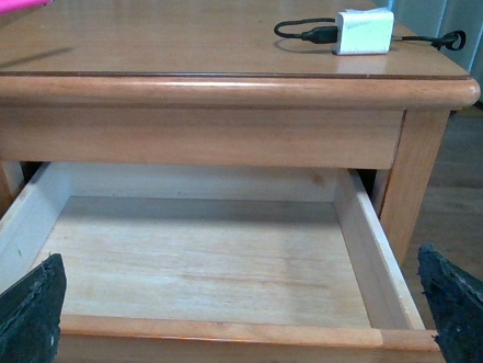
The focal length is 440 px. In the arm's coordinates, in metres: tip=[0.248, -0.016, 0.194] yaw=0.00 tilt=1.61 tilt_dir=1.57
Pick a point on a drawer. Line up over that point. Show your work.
Drawer: pixel (200, 267)
Going straight down, the gripper lands: below the picture
Error right in the picture ≈ -0.017 m
Error up in the picture ≈ 0.269 m
Picture right, in the arm's axes = (cos(yaw), sin(yaw)) = (cos(0.00), sin(0.00)) = (1.000, 0.000)
Picture up, in the arm's axes = (-sin(yaw), cos(yaw)) = (0.000, 1.000)
Move = error right * picture right + error up * picture up = -0.017 * (1.000, 0.000) + 0.269 * (0.000, 1.000) = (-0.017, 0.269) m
New position = tip + move = (0.248, -0.016) + (-0.017, 0.269) = (0.231, 0.253) m
Length of the move = sqrt((-0.017)^2 + 0.269^2) = 0.270 m
Lined up to begin with (within 0.02 m)? 0.270 >= 0.02, so no
